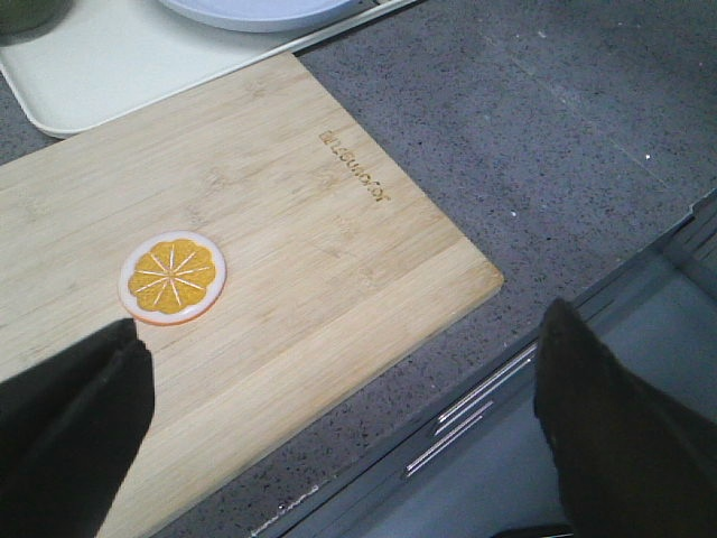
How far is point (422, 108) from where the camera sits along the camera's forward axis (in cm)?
41.5

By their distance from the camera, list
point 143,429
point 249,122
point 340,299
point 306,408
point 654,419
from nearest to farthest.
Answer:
point 654,419
point 143,429
point 306,408
point 340,299
point 249,122

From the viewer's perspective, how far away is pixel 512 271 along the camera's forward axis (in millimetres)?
340

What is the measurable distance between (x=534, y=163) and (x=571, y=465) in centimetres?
32.4

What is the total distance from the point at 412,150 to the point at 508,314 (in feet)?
0.447

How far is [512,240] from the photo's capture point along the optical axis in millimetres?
354

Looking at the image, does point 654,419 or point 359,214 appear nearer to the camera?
point 654,419

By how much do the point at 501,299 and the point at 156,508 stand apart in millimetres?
211

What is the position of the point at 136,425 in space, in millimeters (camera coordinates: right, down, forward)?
(-40, 32, 98)

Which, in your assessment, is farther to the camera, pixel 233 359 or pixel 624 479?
pixel 233 359

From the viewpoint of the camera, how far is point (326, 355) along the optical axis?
0.290m

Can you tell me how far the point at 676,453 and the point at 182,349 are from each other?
25.5 cm

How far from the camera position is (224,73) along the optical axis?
40.1 centimetres

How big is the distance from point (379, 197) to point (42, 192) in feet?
0.669

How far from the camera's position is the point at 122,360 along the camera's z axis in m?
0.093

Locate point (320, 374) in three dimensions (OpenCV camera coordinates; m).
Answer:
(-0.020, 0.067, 0.284)

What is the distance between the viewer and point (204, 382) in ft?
0.911

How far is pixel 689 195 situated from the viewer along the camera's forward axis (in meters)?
0.381

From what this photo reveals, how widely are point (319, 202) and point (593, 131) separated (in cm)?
21.6

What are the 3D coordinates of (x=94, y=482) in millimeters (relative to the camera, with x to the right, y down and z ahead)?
(-41, 37, 86)

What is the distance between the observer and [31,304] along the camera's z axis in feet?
0.967

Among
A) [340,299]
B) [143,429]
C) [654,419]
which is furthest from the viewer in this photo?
[340,299]

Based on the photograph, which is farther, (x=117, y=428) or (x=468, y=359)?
(x=468, y=359)
